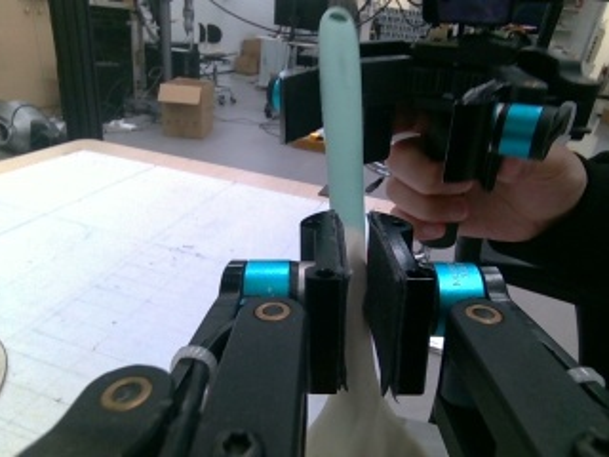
In three-dimensional space, how far apart are the spot at <250, 214> and the spot at <328, 284> (metres)? Round it.
Answer:
approx 0.4 meters
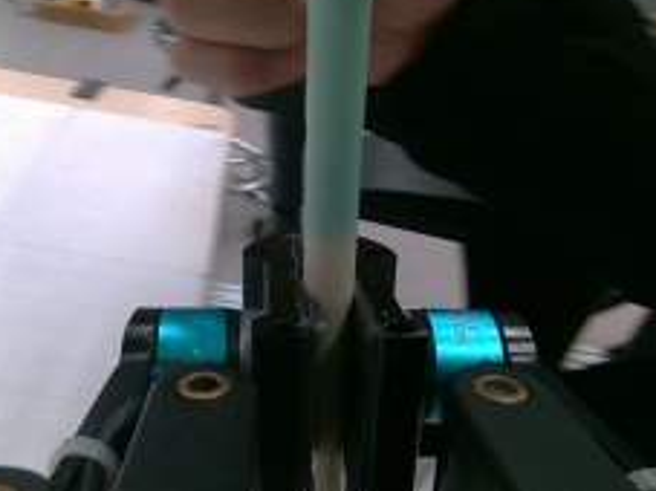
In three-dimensional space, how far apart are the spot at <59, 128> and the spot at <567, 15> (metres)? Round it.
Answer:
approx 0.3 meters
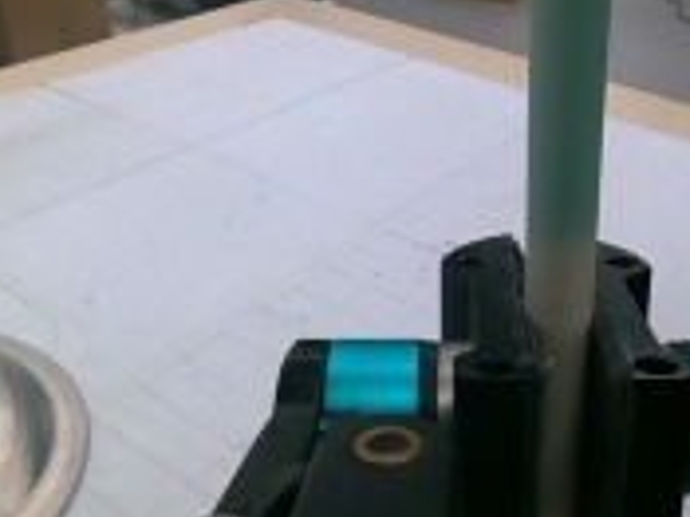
In three-dimensional space, how far apart are the spot at <151, 353> and the spot at <644, 65> (metres)? Round it.
Answer:
approx 2.4 meters
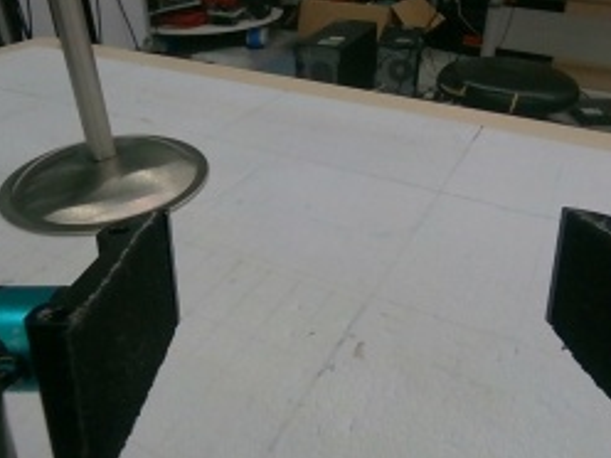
In three-dimensional space, how far apart are the spot at <548, 89> and the spot at <496, 65> (metres)? Round it.
Answer:
approx 0.2 meters
